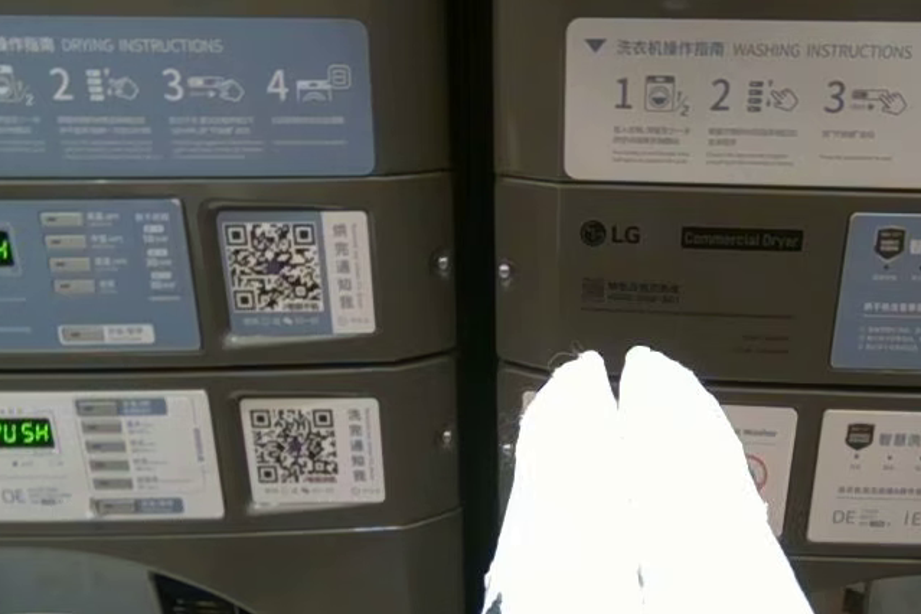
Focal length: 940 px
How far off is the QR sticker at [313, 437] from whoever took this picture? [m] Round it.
Approx. 0.69 m.

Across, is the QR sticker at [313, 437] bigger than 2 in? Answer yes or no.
Yes.

